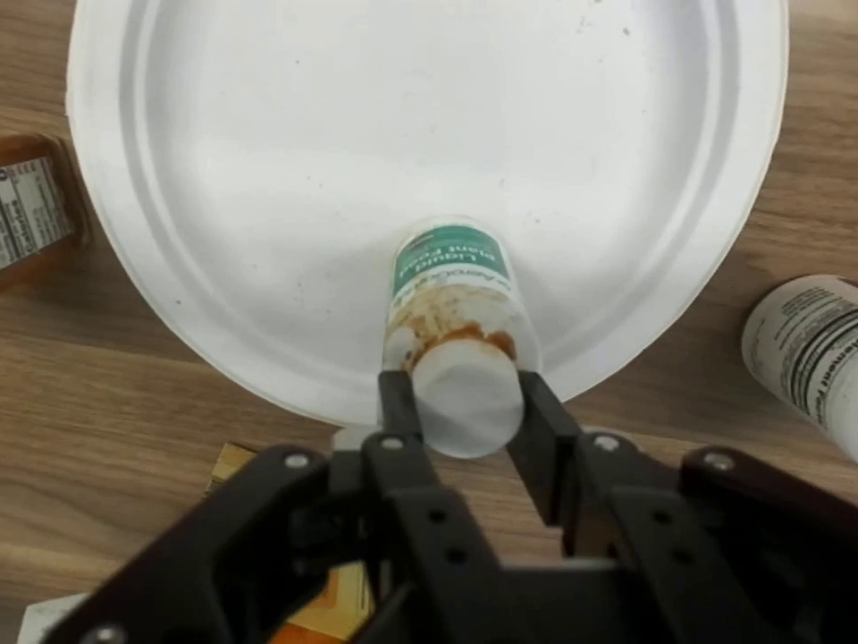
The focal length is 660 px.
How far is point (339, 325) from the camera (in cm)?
25.0
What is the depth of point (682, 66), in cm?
20.0
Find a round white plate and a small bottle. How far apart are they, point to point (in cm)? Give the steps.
Round white plate: at (341, 115), depth: about 22.4 cm
Small bottle: at (456, 268), depth: about 18.7 cm
Gap across the image: about 6.5 cm
Depth gap = 22.4 - 18.7 = 3.7 cm
Straight-line distance = sqrt(gap across the image^2 + depth gap^2) = sqrt(6.5^2 + 3.7^2) = 7.5 cm
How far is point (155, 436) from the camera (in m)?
0.277
